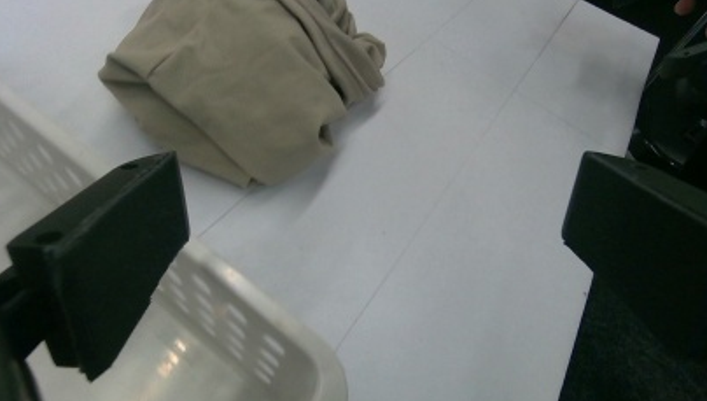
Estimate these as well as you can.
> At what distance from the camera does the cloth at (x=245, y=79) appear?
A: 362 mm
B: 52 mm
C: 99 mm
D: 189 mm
D
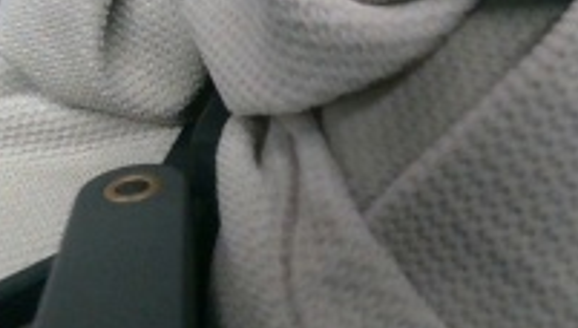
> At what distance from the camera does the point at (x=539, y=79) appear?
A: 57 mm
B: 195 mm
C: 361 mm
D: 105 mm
A
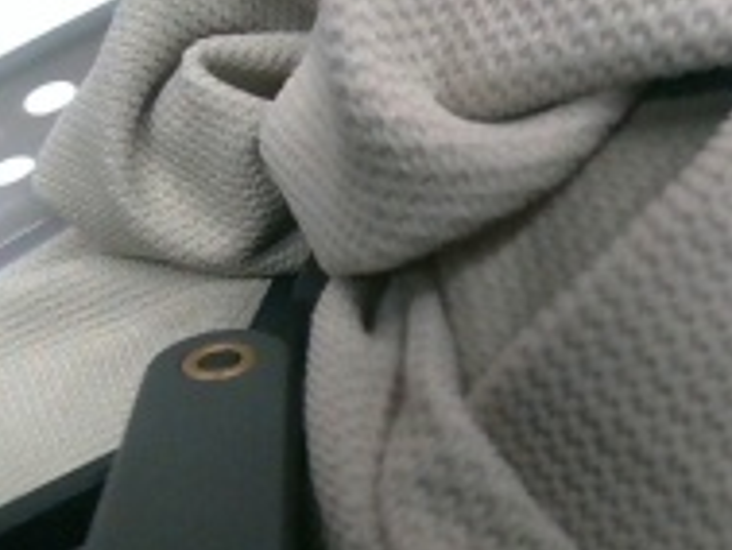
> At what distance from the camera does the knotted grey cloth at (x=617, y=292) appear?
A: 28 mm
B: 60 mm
B
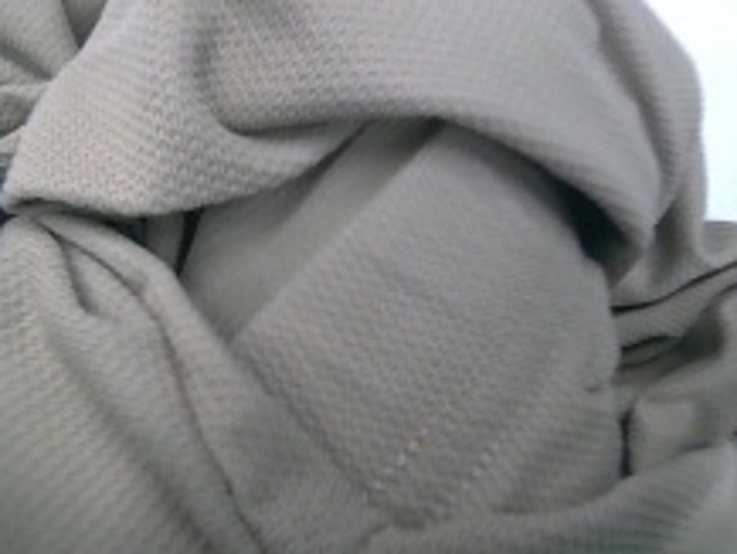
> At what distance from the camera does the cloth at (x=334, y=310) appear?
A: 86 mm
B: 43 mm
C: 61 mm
C
